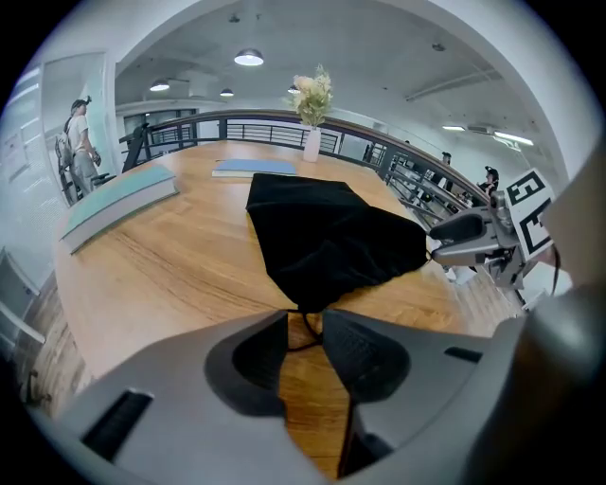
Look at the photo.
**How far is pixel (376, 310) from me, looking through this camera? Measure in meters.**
0.124 m.

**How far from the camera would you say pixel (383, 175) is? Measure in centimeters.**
88.5 cm.

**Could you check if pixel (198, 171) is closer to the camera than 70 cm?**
Yes.

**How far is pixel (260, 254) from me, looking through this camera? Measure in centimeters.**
15.2 cm.

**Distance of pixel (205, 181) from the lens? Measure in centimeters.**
26.6 cm.

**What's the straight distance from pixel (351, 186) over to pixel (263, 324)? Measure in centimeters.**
42.2 cm.

